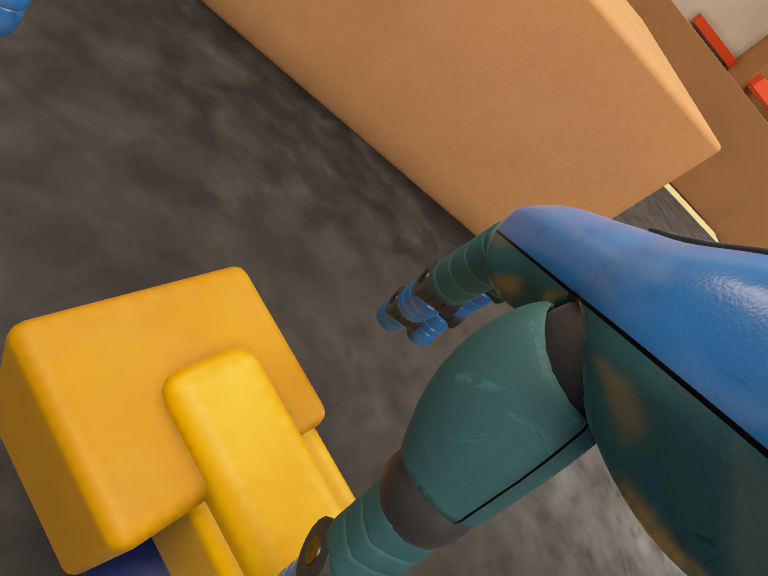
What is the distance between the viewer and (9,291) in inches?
10.56

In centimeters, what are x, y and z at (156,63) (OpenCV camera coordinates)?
(-20.9, -20.6, 42.9)

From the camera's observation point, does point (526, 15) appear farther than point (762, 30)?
No

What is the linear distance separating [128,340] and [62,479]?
0.153 ft

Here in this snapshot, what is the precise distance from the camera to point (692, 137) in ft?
1.595

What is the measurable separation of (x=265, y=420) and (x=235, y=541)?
0.039 meters

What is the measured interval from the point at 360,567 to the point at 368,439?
0.270 metres

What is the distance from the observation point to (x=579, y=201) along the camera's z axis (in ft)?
1.848

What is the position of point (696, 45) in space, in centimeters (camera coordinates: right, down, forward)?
(99.6, -77.3, 149.0)

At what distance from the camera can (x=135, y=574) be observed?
191mm

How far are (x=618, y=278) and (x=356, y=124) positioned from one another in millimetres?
531

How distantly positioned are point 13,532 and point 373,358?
26.0cm

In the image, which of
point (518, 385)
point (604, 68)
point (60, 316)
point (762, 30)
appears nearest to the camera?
point (518, 385)

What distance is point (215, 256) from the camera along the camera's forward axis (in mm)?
365

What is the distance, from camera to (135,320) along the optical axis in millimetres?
168

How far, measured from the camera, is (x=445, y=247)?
57.8cm

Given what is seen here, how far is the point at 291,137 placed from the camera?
49.7 cm

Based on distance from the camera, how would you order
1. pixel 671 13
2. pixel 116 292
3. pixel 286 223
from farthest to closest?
pixel 671 13 → pixel 286 223 → pixel 116 292

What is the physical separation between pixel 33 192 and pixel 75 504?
24.3 cm

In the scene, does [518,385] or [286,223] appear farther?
[286,223]

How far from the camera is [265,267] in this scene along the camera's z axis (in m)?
0.390

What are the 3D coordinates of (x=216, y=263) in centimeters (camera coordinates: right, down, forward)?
(-13.0, -1.9, 36.3)

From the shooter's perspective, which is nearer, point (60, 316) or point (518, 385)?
point (518, 385)
